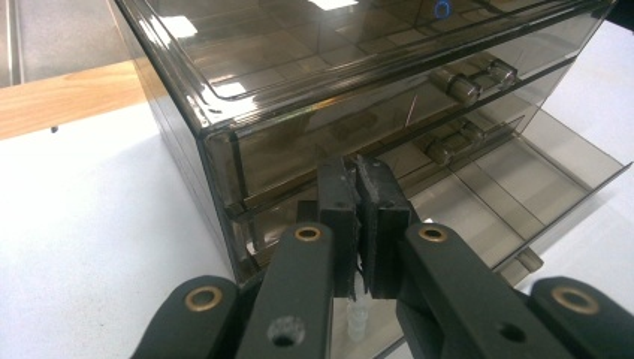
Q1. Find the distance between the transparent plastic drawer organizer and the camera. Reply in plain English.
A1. From where the picture was taken, the transparent plastic drawer organizer is about 9.1 cm away.

